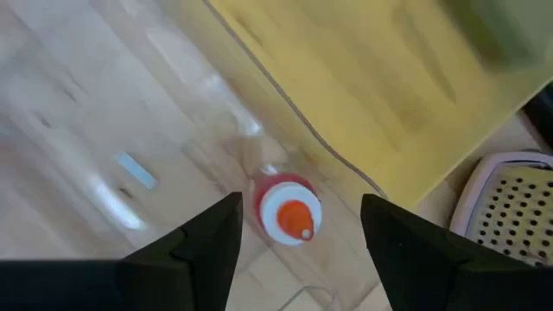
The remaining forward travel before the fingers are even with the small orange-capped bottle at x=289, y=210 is 0.010 m.
